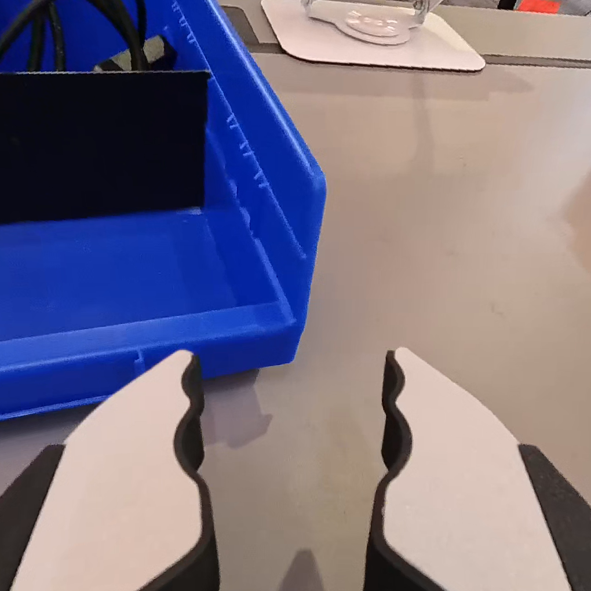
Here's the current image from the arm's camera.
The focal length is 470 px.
Is the blue bin @ <272, 170> less than 15 cm away from where the picture was taken? no
How far from the camera would you say the spot at pixel <150, 354> is in cm? Leave out the unit. 16.8
Tell me how far into the scene the table @ <495, 254> sits, measured from the camera. Give it in cm. Leave out the unit. 32.7
